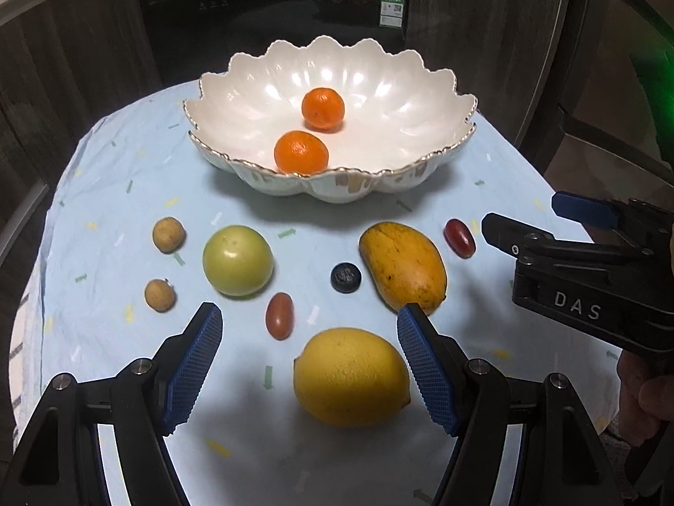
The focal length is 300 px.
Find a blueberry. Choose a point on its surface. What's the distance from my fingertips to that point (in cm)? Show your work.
Where the fingertips would meet: pixel (308, 308), depth ≈ 13.1 cm
Blueberry: pixel (346, 277), depth ≈ 19.8 cm
Forward = object depth − fingertip depth = 19.8 − 13.1 = 6.7 cm
Right of the fingertips ≈ 2.5 cm
Down from the fingertips ≈ -0.3 cm
Straight-line distance = √(forward² + right² + down²) = √(6.7² + 2.5² + (-0.3)²) = 7.2 cm
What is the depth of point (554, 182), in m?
0.494
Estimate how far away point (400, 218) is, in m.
0.238
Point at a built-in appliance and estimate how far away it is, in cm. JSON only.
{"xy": [273, 10], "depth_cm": 47.0}
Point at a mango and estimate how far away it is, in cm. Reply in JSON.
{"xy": [403, 266], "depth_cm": 17.4}
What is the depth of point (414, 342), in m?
0.097
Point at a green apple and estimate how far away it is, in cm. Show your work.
Pixel: (237, 260)
Edge pixels: (219, 230), (256, 293)
Apparent size = √((256 − 219)² + (293 − 230)²) = 73 px
Physical size ≈ 4.7 cm
Distance from the camera = focal length × physical size ÷ apparent size = 300 × 4.7 ÷ 73 = 19.3 cm
